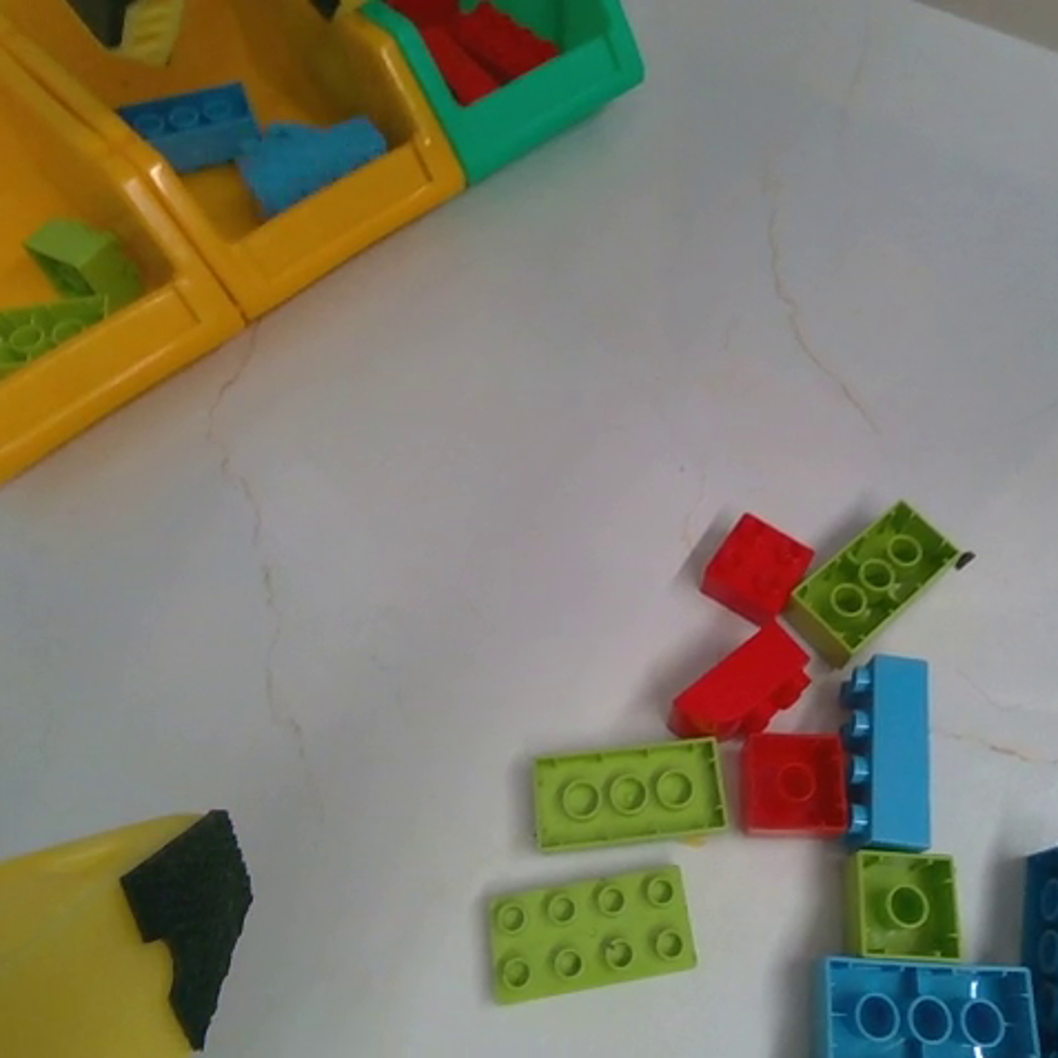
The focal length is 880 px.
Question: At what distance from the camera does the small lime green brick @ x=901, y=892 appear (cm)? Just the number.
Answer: 27.9

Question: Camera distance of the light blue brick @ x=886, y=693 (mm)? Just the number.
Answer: 297

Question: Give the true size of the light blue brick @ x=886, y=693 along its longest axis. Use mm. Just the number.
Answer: 64

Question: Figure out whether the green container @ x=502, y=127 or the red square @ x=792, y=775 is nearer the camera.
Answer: red square

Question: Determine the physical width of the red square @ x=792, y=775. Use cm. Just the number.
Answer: 3.5

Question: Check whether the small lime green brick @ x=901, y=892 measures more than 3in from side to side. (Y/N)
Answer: N

